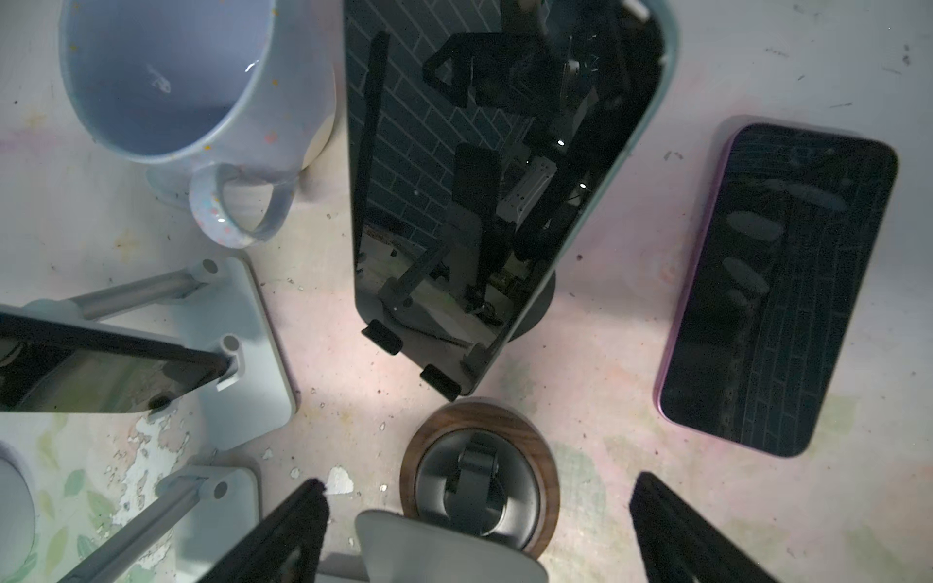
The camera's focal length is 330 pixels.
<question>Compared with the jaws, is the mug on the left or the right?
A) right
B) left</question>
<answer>B</answer>
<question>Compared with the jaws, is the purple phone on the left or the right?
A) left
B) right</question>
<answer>B</answer>
